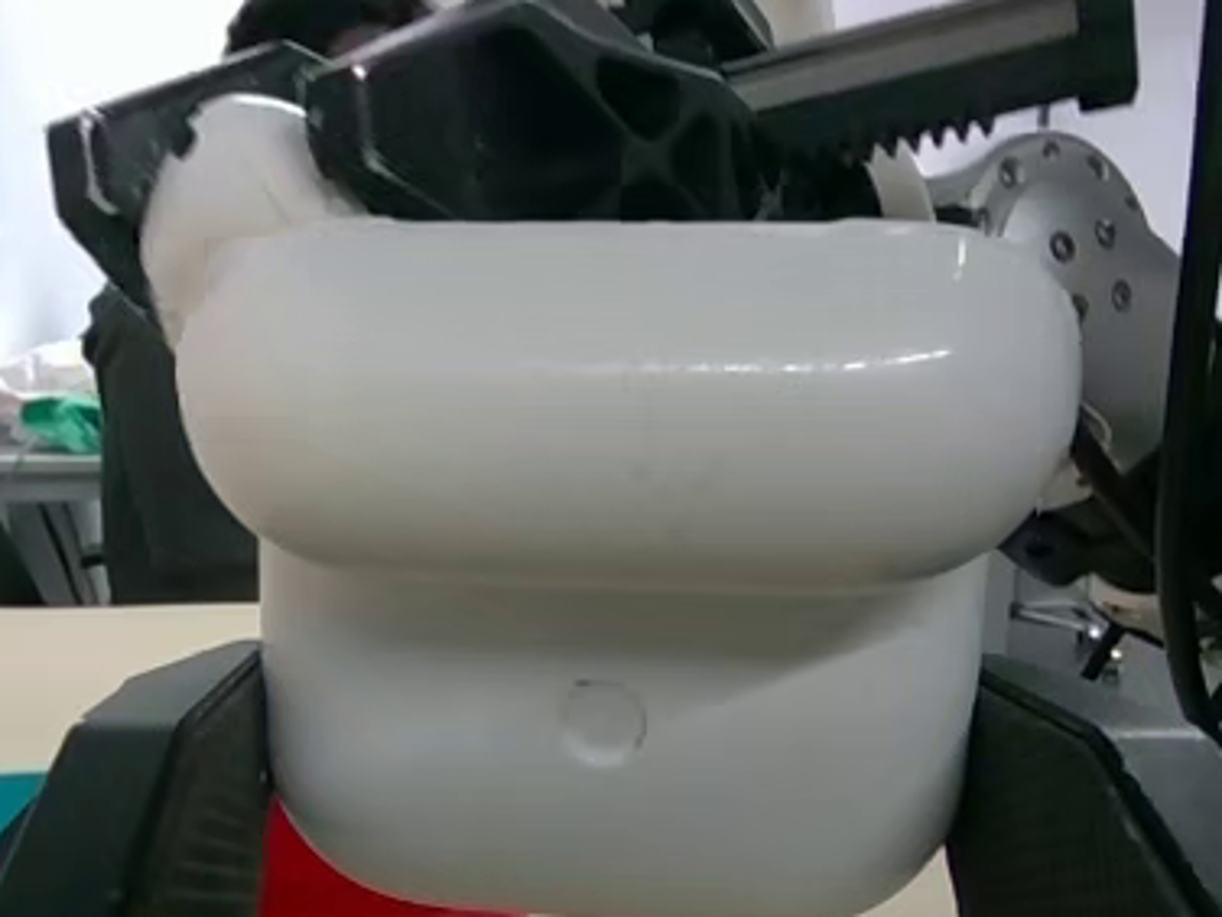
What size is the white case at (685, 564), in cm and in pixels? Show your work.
Real span ≈ 5.2 cm
Opposite edges: (205, 475), (982, 620)
Span in pixels = √((982 - 205)² + (620 - 475)²) = 790 px
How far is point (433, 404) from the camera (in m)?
0.075
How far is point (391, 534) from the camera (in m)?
0.079
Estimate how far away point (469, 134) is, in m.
0.098
